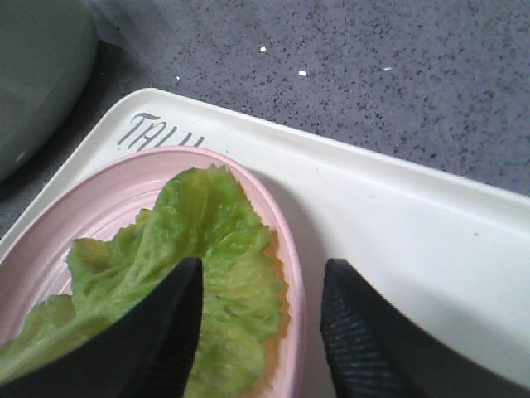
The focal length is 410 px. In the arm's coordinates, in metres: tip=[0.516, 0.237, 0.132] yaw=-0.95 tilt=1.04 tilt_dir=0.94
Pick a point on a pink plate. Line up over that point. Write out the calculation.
Pink plate: at (103, 203)
Where the gripper would land: (320, 329)
Offset right in the picture ≈ -0.133 m
Offset up in the picture ≈ 0.089 m
Picture right, in the arm's axes = (cos(yaw), sin(yaw)) = (cos(-0.95), sin(-0.95)) = (0.582, -0.813)
Picture up, in the arm's axes = (-sin(yaw), cos(yaw)) = (0.813, 0.582)
Move = offset right · picture right + offset up · picture up = -0.133 · (0.582, -0.813) + 0.089 · (0.813, 0.582) = (-0.005, 0.160) m
Target = tip + move = (0.516, 0.237) + (-0.005, 0.160) = (0.511, 0.397) m
Distance to move = √((-0.005)² + 0.160²) = 0.160 m
Lined up already (within 0.02 m)? 0.160 ≥ 0.02, so no
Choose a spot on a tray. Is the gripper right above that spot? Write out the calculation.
Tray: at (439, 240)
Where the gripper would land: (320, 329)
Offset right in the picture ≈ 0.048 m
Offset up in the picture ≈ 0.027 m
Picture right, in the arm's axes = (cos(yaw), sin(yaw)) = (cos(-0.95), sin(-0.95)) = (0.582, -0.813)
Picture up, in the arm's axes = (-sin(yaw), cos(yaw)) = (0.813, 0.582)
Move = offset right · picture right + offset up · picture up = 0.048 · (0.582, -0.813) + 0.027 · (0.813, 0.582) = (0.050, -0.023) m
Target = tip + move = (0.516, 0.237) + (0.050, -0.023) = (0.566, 0.214) m
Distance to move = √(0.050² + (-0.023)²) = 0.055 m
Lined up (within 0.02 m)? 0.055 ≥ 0.02, so no
